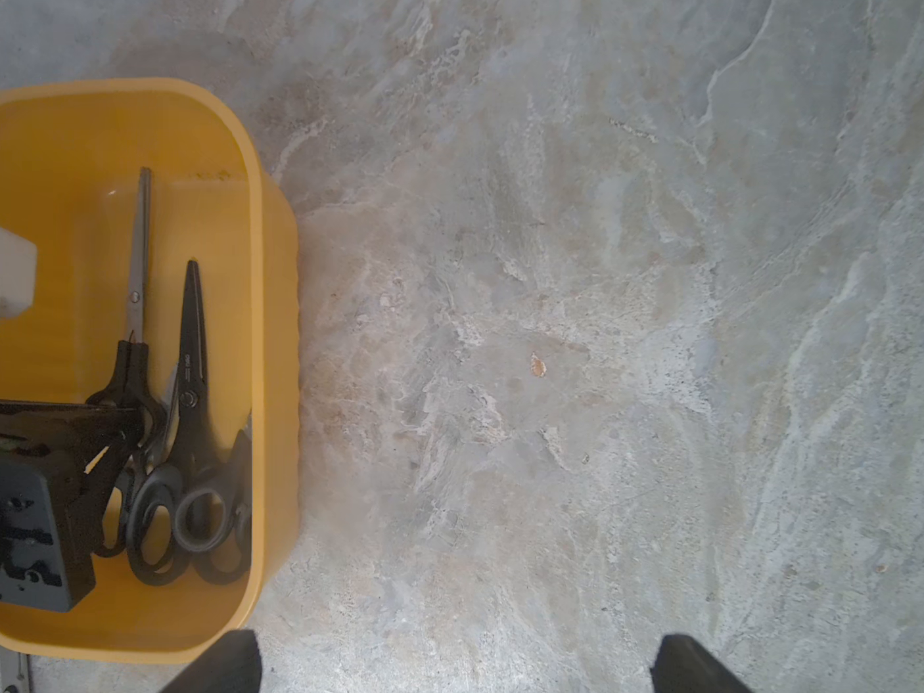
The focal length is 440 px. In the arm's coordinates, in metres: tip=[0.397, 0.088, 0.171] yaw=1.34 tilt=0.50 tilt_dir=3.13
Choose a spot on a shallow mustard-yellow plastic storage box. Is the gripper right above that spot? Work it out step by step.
Shallow mustard-yellow plastic storage box: at (42, 158)
Going straight down, the gripper lands at: (489, 503)
Error right in the picture: about -0.231 m
Error up in the picture: about 0.169 m
Picture right, in the arm's axes = (cos(yaw), sin(yaw)) = (cos(1.34), sin(1.34)) = (0.229, 0.973)
Picture up, in the arm's axes = (-sin(yaw), cos(yaw)) = (-0.973, 0.229)
Move = error right * picture right + error up * picture up = -0.231 * (0.229, 0.973) + 0.169 * (-0.973, 0.229) = (-0.217, -0.186) m
Target = tip + move = (0.397, 0.088) + (-0.217, -0.186) = (0.180, -0.098) m
Distance to move = sqrt((-0.217)^2 + (-0.186)^2) = 0.286 m
Lined up (within 0.02 m)? 0.286 >= 0.02, so no
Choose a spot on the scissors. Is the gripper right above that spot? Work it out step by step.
Scissors: at (125, 394)
Going straight down, the gripper lands at: (489, 503)
Error right in the picture: about -0.210 m
Error up in the picture: about 0.055 m
Picture right, in the arm's axes = (cos(yaw), sin(yaw)) = (cos(1.34), sin(1.34)) = (0.229, 0.973)
Picture up, in the arm's axes = (-sin(yaw), cos(yaw)) = (-0.973, 0.229)
Move = error right * picture right + error up * picture up = -0.210 * (0.229, 0.973) + 0.055 * (-0.973, 0.229) = (-0.102, -0.192) m
Target = tip + move = (0.397, 0.088) + (-0.102, -0.192) = (0.295, -0.104) m
Distance to move = sqrt((-0.102)^2 + (-0.192)^2) = 0.217 m
Lined up (within 0.02 m)? 0.217 >= 0.02, so no
